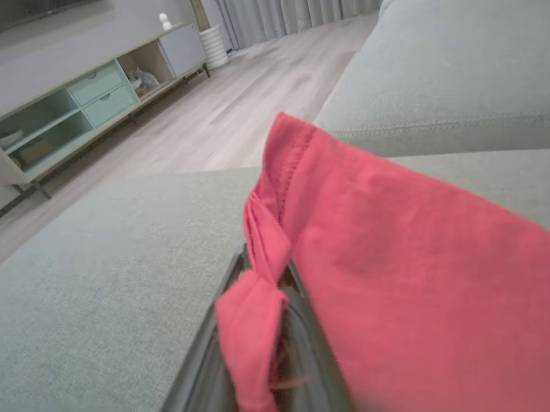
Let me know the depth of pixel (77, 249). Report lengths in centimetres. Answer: 31.6 centimetres
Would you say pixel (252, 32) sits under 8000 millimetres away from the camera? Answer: yes
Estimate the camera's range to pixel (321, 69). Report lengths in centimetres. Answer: 189.2 centimetres
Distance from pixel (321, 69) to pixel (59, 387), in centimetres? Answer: 203.7 centimetres
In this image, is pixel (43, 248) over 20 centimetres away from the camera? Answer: yes
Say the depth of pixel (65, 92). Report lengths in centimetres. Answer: 171.3 centimetres
